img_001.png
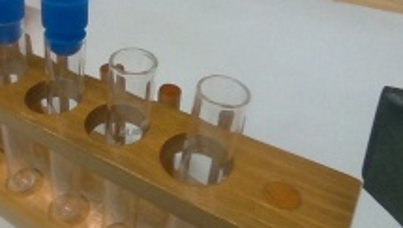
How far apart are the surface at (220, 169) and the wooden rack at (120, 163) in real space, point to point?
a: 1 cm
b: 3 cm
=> b: 3 cm
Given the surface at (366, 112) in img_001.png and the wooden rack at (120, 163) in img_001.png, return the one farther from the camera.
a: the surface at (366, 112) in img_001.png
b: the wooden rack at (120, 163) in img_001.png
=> a: the surface at (366, 112) in img_001.png
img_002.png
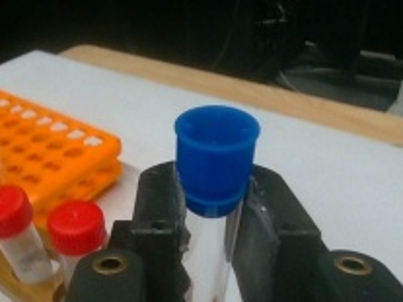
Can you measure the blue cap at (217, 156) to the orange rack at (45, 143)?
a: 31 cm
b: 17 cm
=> a: 31 cm
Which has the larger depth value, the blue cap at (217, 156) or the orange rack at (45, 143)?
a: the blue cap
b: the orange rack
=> b: the orange rack
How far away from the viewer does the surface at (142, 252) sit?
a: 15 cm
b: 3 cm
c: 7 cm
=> c: 7 cm
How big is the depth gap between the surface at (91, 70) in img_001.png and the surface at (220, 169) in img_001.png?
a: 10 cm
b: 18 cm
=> b: 18 cm
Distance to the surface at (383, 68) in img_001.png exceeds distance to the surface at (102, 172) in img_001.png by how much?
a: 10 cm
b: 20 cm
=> b: 20 cm
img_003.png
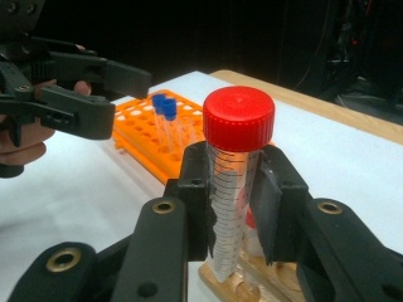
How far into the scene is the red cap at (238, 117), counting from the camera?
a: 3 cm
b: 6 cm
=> b: 6 cm
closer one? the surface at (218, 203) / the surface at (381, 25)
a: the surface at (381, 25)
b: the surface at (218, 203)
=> b: the surface at (218, 203)
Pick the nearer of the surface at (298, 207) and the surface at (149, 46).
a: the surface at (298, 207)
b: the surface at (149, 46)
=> a: the surface at (298, 207)
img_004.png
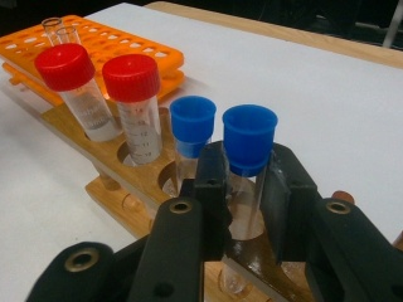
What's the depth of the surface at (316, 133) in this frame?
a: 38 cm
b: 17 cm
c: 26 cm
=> c: 26 cm
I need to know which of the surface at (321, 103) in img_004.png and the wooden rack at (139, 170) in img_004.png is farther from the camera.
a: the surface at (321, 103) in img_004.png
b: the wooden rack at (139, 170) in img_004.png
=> a: the surface at (321, 103) in img_004.png
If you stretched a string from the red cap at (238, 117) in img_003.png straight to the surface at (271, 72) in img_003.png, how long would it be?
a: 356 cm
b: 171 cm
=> b: 171 cm
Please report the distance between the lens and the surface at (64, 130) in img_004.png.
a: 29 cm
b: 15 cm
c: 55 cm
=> b: 15 cm
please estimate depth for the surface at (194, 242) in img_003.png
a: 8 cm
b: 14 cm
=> a: 8 cm
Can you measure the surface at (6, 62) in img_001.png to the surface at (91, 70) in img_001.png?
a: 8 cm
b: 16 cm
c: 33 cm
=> b: 16 cm
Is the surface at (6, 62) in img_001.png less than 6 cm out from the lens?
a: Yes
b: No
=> b: No
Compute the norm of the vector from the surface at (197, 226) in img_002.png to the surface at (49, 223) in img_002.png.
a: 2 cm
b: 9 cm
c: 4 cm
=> b: 9 cm
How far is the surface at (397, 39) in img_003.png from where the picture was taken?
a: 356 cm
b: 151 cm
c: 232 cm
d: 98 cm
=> b: 151 cm
